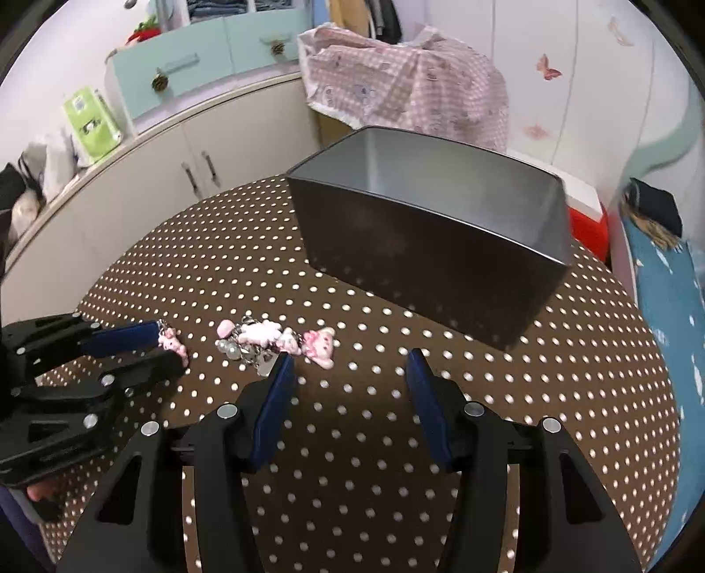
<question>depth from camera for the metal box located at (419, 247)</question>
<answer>Around 116 mm</answer>
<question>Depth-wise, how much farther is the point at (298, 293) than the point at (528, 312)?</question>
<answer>Around 66 mm</answer>
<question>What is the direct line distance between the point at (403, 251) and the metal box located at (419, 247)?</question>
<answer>Around 9 mm</answer>
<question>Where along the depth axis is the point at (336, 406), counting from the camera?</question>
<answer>Around 123 mm</answer>
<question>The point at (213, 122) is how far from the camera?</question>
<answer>Around 603 mm</answer>
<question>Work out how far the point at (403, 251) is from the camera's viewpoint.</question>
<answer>Around 123 mm</answer>
